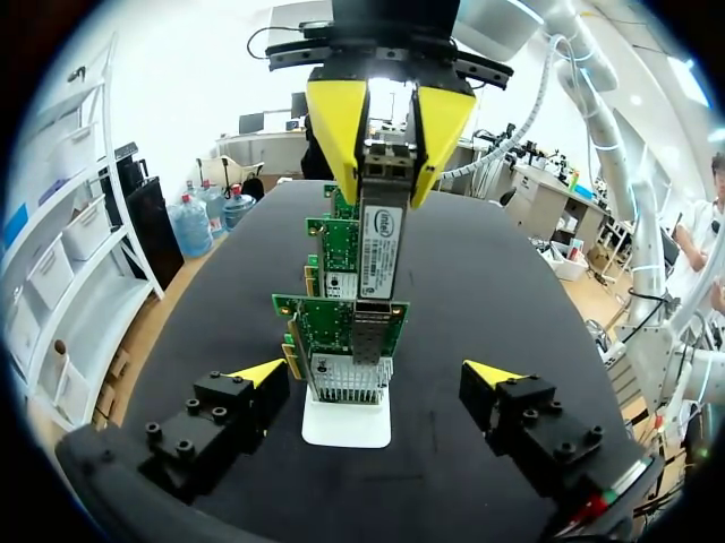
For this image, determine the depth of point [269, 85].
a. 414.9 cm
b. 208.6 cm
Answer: b
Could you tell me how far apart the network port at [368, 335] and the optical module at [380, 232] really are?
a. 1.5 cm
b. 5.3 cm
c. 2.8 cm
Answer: b
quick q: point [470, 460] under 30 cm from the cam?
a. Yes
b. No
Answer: a
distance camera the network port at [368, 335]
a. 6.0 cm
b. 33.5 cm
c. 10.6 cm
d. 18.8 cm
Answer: c
